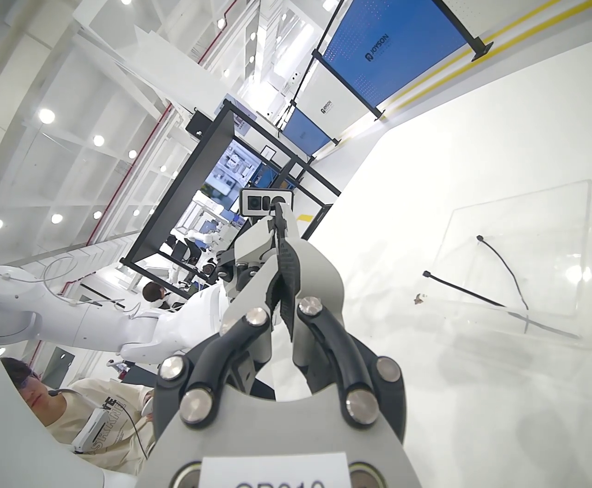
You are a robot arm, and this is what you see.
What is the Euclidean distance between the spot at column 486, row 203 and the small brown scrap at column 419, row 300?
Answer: 123 millimetres.
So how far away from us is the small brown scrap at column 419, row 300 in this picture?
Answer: 228 millimetres.
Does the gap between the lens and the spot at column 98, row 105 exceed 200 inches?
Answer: No.
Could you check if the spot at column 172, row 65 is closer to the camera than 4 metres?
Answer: Yes.
